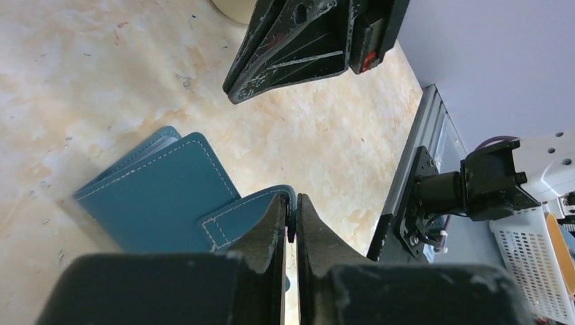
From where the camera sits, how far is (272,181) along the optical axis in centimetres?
27.3

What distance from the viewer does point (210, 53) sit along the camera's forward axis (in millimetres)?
252

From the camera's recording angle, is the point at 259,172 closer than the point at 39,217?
No

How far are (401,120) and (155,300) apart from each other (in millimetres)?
523

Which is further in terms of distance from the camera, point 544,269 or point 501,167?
point 544,269

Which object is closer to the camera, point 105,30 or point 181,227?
point 181,227

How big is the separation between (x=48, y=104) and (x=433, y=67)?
2.215ft

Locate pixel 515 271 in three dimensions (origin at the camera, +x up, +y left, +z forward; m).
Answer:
(-0.265, -0.556, 0.714)

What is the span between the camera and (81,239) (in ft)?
0.541

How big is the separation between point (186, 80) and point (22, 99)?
0.100 metres

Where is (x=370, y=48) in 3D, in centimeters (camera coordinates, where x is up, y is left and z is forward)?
(6.6, -4.8, 17.2)

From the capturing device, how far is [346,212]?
341mm

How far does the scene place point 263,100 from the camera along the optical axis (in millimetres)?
285

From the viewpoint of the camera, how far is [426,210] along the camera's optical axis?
1.455ft

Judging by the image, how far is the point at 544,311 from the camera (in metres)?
0.713

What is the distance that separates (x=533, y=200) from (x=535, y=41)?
361 mm

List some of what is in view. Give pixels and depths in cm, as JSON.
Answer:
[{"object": "card holder", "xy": [159, 197], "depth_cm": 15.7}]

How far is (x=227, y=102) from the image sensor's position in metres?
0.255
